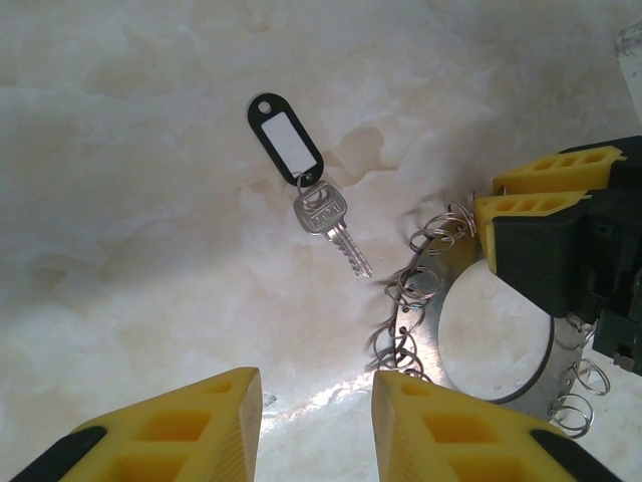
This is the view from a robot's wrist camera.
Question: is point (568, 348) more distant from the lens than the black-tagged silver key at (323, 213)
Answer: Yes.

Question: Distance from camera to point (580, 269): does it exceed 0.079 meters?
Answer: Yes.

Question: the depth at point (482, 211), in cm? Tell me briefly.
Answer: In camera coordinates, point (482, 211) has a depth of 19.7 centimeters.

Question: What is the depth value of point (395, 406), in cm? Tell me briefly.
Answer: The distance from the camera to point (395, 406) is 7.2 centimeters.

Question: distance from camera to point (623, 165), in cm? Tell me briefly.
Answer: The camera is separated from point (623, 165) by 17.0 centimeters.

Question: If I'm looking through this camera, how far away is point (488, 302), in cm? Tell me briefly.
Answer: The depth of point (488, 302) is 23.0 centimeters.

